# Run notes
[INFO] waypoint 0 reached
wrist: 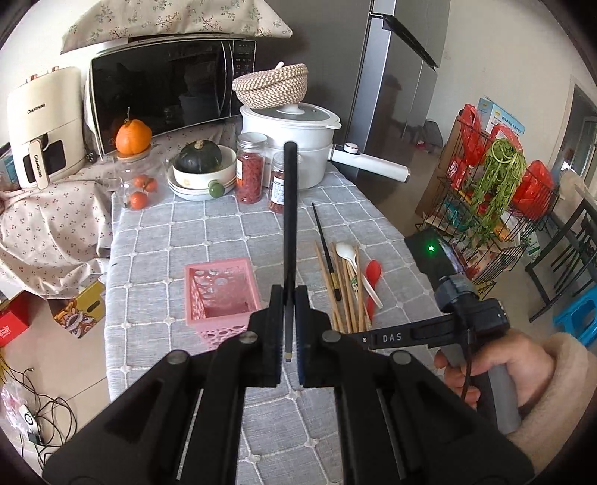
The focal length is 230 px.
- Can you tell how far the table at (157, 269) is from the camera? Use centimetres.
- 33.8 centimetres.
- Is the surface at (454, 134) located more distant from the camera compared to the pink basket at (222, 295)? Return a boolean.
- True
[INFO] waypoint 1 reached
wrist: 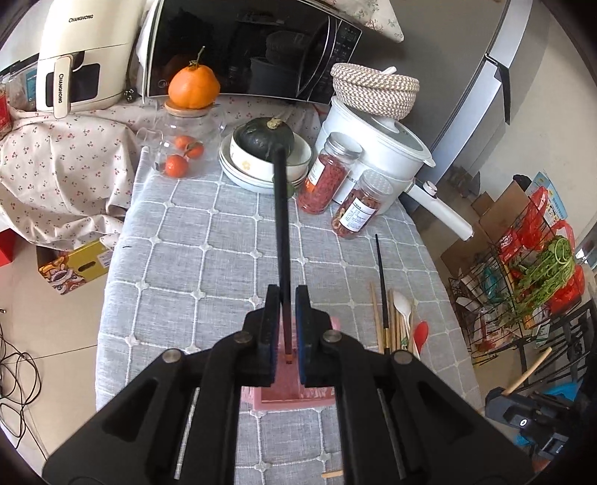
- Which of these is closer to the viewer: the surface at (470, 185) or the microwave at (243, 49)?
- The microwave at (243, 49).
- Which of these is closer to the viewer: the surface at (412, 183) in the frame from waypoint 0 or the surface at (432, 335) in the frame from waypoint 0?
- The surface at (432, 335) in the frame from waypoint 0.
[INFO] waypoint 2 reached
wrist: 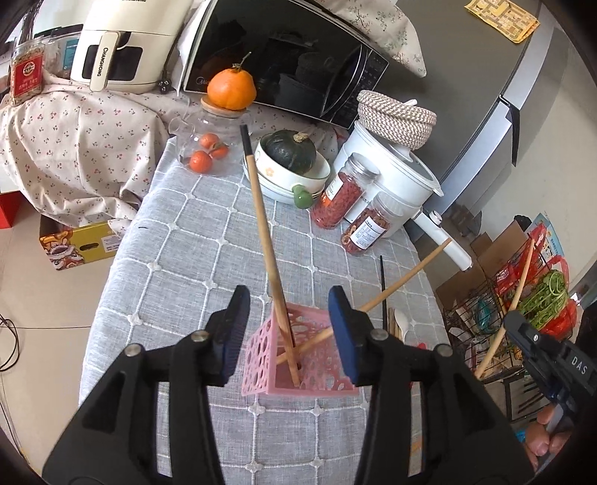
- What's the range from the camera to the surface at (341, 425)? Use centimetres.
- 19.7 centimetres.
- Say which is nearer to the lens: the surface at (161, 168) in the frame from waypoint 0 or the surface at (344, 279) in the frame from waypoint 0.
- The surface at (344, 279) in the frame from waypoint 0.
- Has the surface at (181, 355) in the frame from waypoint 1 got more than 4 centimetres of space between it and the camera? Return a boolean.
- True
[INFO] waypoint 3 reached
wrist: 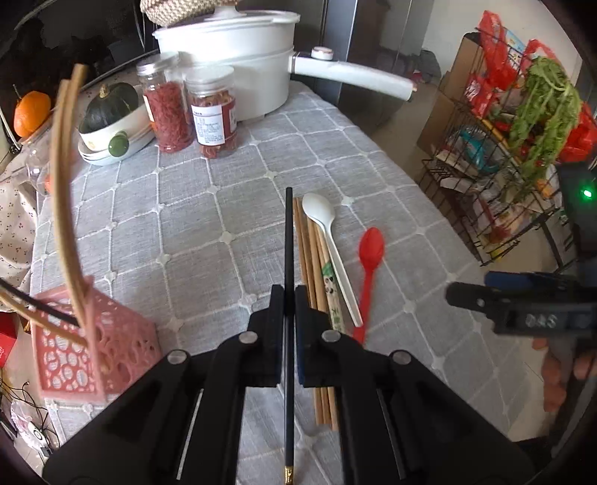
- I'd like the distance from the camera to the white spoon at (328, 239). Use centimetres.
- 23.1 centimetres.
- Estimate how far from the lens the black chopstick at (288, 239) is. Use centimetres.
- 14.6 centimetres.
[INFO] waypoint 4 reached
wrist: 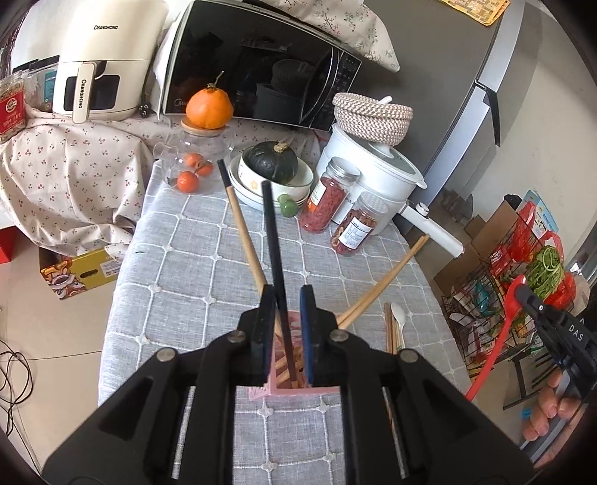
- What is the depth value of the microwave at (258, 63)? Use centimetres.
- 37.2 centimetres.
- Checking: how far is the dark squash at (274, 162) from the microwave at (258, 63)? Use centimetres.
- 22.5 centimetres.
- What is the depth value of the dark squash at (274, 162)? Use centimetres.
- 40.1 centimetres.
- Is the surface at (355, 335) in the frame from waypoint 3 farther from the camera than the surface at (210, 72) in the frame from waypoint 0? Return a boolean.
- False
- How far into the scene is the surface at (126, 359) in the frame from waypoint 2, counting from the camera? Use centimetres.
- 5.6 centimetres.
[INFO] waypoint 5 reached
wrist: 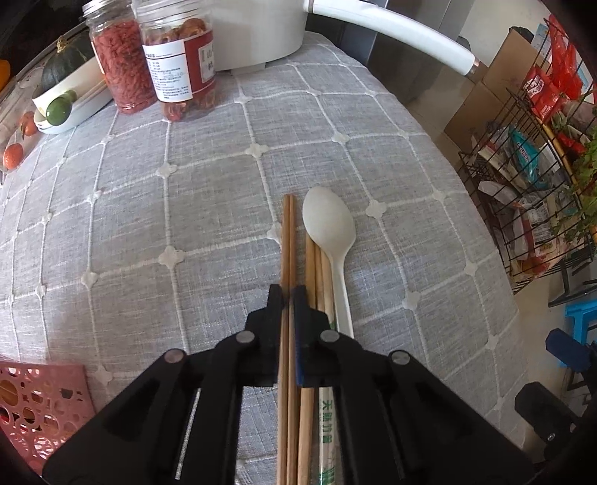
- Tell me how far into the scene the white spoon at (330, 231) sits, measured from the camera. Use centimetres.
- 13.8 centimetres.
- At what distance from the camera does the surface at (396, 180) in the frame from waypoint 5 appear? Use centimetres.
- 17.0 centimetres.
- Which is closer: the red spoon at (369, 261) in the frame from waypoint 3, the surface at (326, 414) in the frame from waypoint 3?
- The surface at (326, 414) in the frame from waypoint 3.
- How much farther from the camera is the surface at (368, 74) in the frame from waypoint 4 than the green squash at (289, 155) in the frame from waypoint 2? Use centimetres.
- 24.0 centimetres.
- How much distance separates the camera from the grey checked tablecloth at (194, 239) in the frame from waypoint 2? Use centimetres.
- 29.4 centimetres.
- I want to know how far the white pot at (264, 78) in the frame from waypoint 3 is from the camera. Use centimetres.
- 27.5 centimetres.
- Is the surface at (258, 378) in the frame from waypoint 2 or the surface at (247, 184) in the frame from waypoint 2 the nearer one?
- The surface at (258, 378) in the frame from waypoint 2.
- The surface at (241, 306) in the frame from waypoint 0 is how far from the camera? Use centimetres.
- 31.7 centimetres.
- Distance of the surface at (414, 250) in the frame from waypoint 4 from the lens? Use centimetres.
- 18.4 centimetres.
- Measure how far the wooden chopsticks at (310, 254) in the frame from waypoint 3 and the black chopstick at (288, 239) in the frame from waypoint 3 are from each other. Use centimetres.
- 8.2 centimetres.
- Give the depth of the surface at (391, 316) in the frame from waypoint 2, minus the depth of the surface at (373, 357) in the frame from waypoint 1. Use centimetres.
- 28.4 centimetres.
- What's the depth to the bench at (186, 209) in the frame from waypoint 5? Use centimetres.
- 14.5 centimetres.
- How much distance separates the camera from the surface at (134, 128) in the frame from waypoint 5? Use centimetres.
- 17.0 centimetres.
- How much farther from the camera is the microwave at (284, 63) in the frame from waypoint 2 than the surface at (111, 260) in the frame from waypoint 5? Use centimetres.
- 25.3 centimetres.
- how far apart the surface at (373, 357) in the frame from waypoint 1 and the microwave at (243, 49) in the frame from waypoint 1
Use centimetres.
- 48.7 centimetres.
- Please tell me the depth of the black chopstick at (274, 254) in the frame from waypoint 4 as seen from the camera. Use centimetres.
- 13.8 centimetres.
